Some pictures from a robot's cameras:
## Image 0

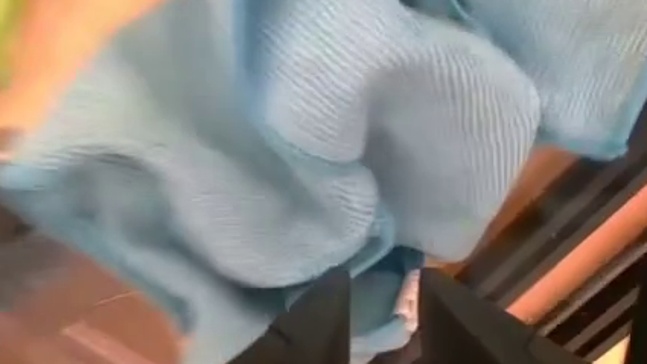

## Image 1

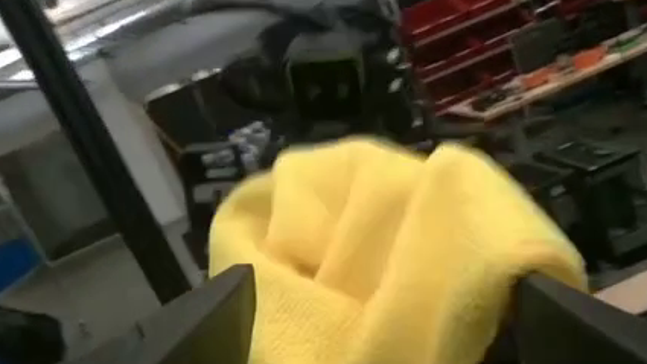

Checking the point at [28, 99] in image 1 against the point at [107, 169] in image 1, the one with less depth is the point at [107, 169] in image 1.
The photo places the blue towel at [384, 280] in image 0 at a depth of 0.170 metres.
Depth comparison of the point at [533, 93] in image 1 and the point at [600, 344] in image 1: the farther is the point at [533, 93] in image 1.
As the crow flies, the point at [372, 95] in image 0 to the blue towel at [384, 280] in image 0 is 0.070 metres.
